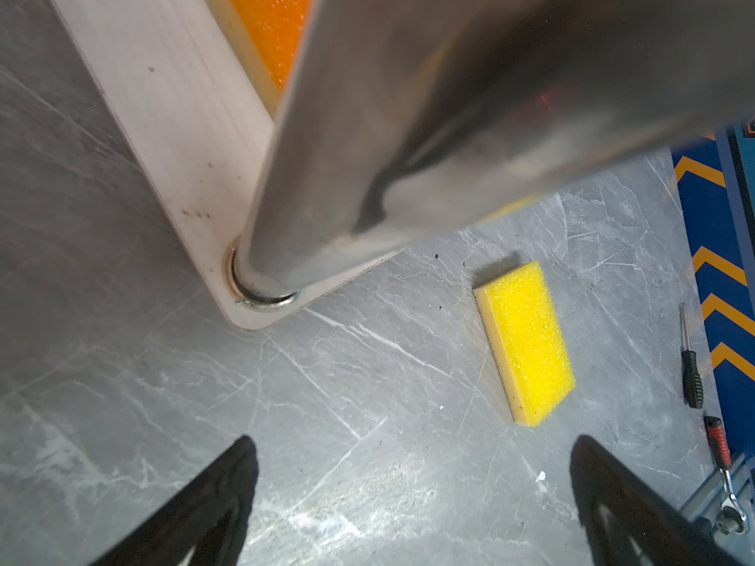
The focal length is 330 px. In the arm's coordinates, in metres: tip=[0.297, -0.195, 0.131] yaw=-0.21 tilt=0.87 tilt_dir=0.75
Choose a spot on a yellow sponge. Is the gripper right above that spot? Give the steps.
Yellow sponge: at (515, 305)
Going straight down, the gripper lands at: (303, 401)
Gap right in the picture: about 0.170 m
Gap up in the picture: about 0.061 m
Picture right, in the arm's axes = (cos(yaw), sin(yaw)) = (cos(-0.21), sin(-0.21)) = (0.978, -0.208)
Picture up, in the arm's axes = (-sin(yaw), cos(yaw)) = (0.208, 0.978)
Move = gap right * picture right + gap up * picture up = 0.170 * (0.978, -0.208) + 0.061 * (0.208, 0.978) = (0.179, 0.024) m
New position = tip + move = (0.297, -0.195) + (0.179, 0.024) = (0.476, -0.171) m
Distance to move = sqrt(0.179^2 + 0.024^2) = 0.181 m
Lined up (within 0.02 m)? 0.181 >= 0.02, so no
